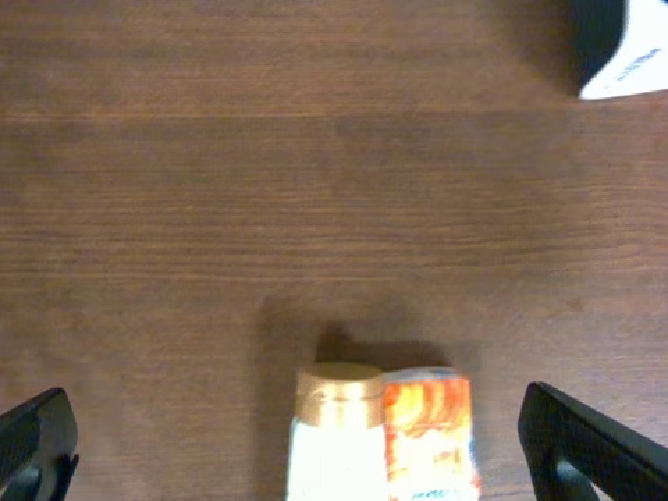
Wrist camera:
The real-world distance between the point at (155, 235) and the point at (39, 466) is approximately 20.7 cm.
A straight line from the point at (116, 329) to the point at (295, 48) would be 21.0 cm long.
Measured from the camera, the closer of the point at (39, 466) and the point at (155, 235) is the point at (39, 466).
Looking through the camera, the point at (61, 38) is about 27.5 cm away.
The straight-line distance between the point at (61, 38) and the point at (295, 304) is 22.6 cm.
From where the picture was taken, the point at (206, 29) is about 28.5 cm away.
